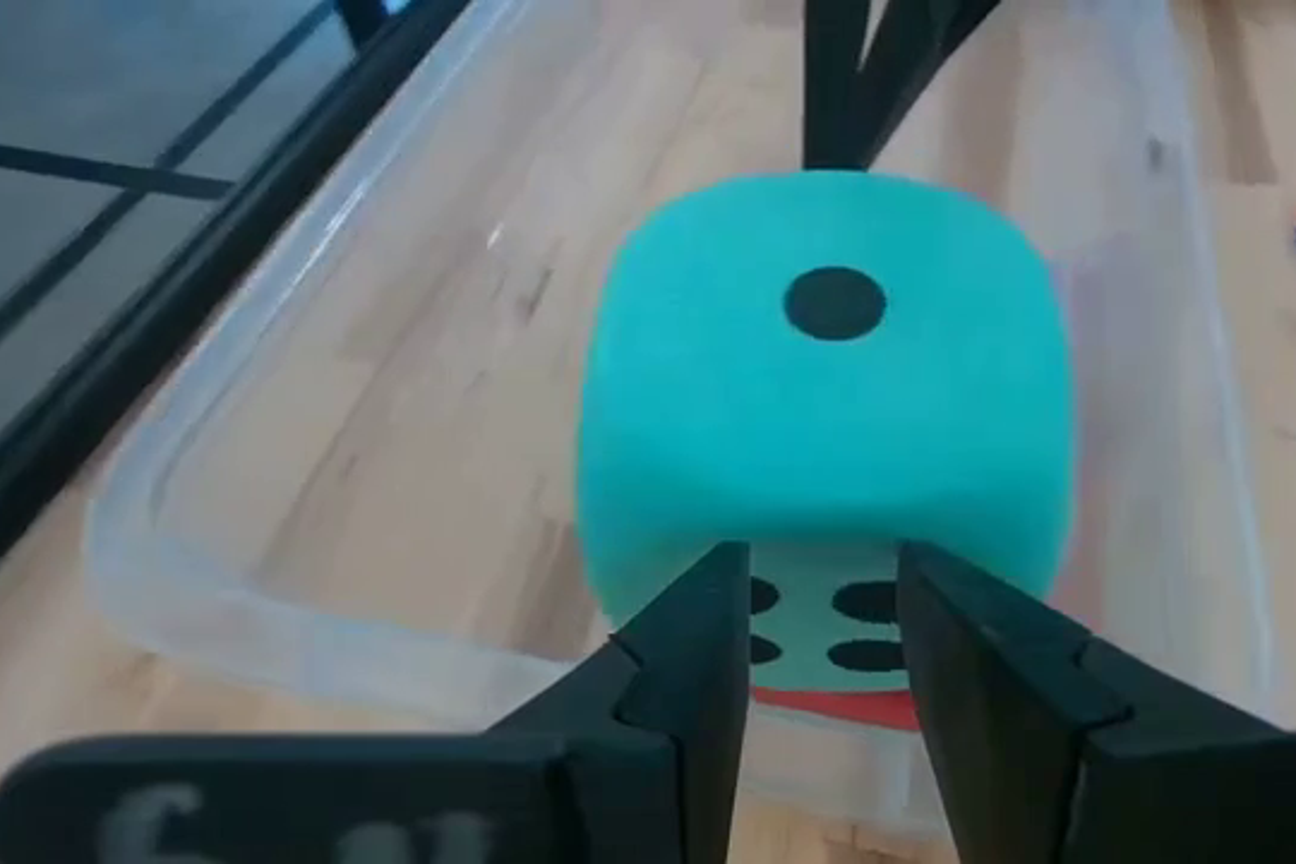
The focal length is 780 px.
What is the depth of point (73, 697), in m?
0.256
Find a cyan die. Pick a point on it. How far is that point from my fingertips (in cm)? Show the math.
Where the fingertips would meet: pixel (833, 575), depth ≈ 11.0 cm
Cyan die: pixel (829, 411), depth ≈ 11.5 cm
Ahead = object depth − fingertip depth = 11.5 − 11.0 = 0.5 cm
Right of the fingertips ≈ 0.0 cm
Down from the fingertips ≈ -2.3 cm
Distance = √(ahead² + right² + down²) = √(0.5² + 0.0² + (-2.3)²) = 2.4 cm
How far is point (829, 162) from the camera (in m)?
0.158
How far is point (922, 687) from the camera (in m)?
0.094
